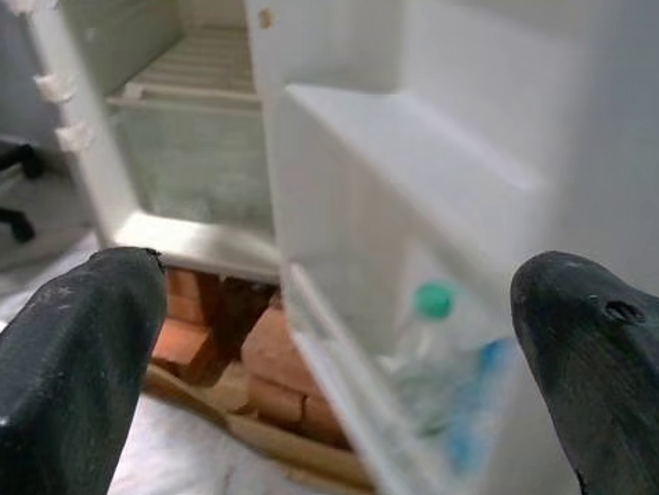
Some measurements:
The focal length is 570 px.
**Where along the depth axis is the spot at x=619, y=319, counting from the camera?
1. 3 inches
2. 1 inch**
1

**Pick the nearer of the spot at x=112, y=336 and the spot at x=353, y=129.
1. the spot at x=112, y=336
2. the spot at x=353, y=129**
1

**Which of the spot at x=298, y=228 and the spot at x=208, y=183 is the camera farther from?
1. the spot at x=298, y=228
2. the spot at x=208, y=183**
2

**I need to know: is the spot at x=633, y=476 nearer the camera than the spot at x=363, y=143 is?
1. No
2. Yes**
2

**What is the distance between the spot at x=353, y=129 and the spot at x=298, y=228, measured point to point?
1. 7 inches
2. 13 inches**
1

